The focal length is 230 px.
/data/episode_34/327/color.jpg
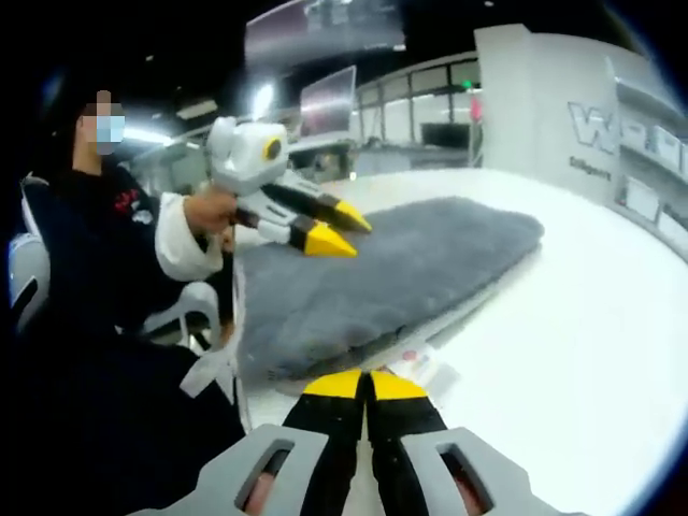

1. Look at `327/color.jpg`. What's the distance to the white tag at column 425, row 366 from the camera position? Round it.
5 in
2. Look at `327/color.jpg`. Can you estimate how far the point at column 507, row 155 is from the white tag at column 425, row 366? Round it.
109 in
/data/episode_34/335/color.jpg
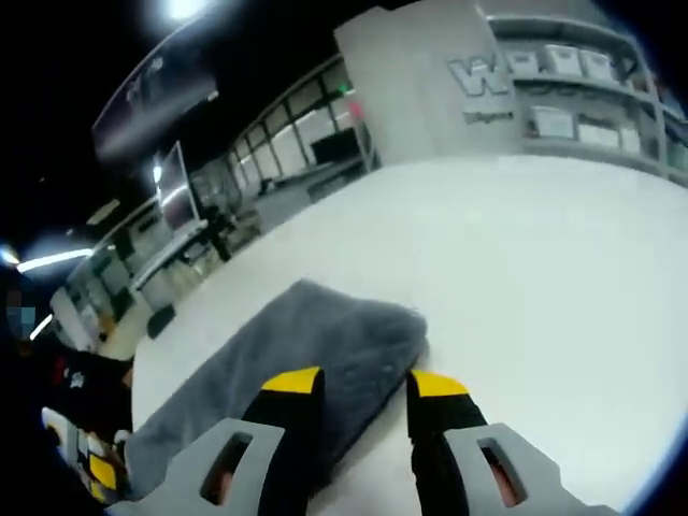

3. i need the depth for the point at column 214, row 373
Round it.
7 in
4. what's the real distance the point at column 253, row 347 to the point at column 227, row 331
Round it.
5 in
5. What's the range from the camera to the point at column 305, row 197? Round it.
81 in
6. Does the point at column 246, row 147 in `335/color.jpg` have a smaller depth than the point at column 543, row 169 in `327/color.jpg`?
no
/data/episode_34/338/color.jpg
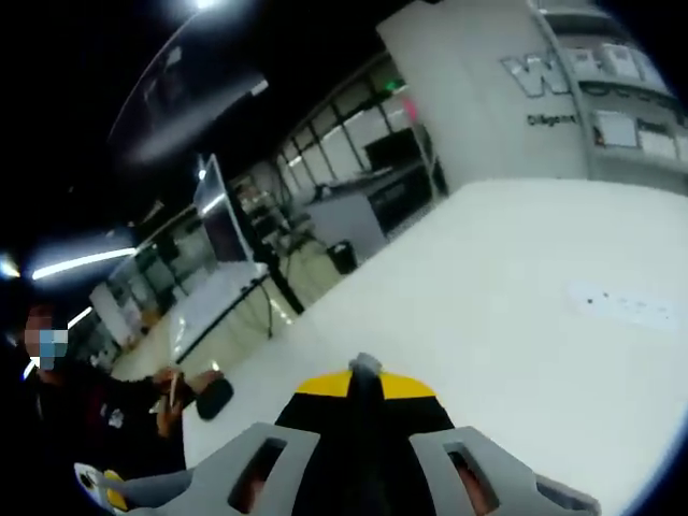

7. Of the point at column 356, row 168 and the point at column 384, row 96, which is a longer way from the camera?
the point at column 356, row 168
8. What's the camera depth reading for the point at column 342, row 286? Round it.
20 in
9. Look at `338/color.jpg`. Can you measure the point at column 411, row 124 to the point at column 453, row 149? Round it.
21 in
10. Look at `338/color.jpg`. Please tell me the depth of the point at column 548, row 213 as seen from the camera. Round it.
15 in
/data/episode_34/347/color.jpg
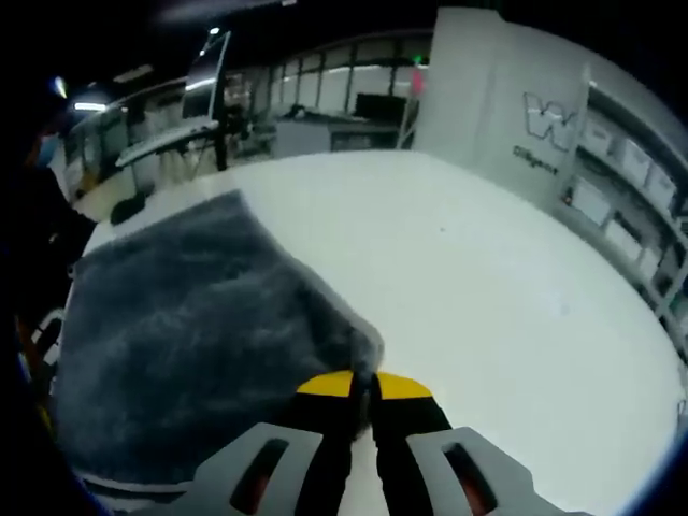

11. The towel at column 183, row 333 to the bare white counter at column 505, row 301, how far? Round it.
13 in
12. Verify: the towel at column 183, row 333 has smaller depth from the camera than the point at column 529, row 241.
yes
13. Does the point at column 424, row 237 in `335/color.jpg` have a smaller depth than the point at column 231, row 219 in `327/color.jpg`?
no
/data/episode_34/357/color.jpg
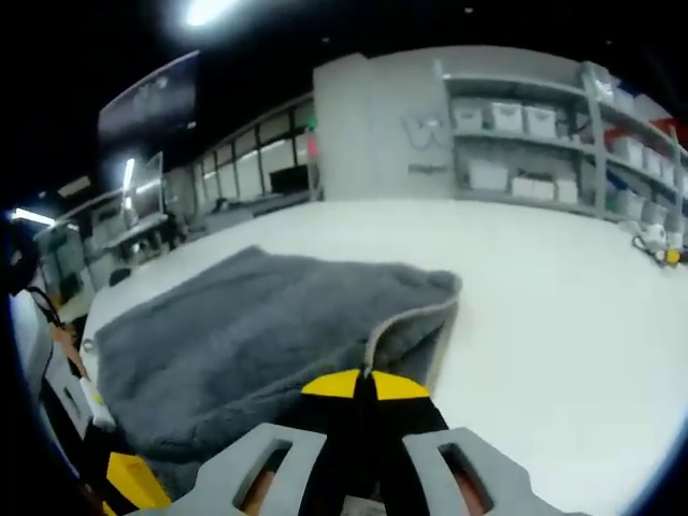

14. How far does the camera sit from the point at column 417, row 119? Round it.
86 in
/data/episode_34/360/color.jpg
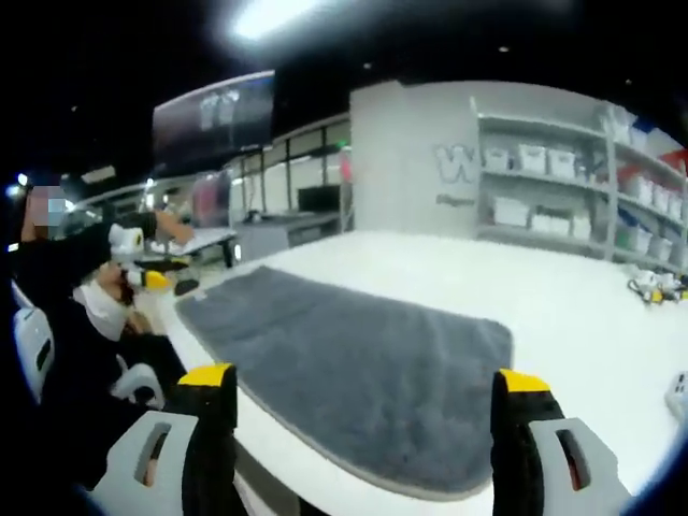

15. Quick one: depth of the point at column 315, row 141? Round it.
147 in
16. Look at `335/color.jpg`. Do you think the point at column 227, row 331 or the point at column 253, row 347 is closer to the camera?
the point at column 253, row 347
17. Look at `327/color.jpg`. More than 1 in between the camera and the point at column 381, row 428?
yes
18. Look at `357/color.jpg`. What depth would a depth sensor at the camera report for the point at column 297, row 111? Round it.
124 in
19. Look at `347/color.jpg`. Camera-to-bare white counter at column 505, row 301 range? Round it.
9 in
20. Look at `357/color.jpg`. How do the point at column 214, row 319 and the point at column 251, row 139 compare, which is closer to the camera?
the point at column 214, row 319
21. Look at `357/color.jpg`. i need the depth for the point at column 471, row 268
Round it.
11 in
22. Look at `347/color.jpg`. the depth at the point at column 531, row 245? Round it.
14 in
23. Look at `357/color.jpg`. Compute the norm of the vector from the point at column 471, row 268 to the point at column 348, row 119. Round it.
111 in
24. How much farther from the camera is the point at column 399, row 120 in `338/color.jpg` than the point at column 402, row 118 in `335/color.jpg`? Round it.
32 in
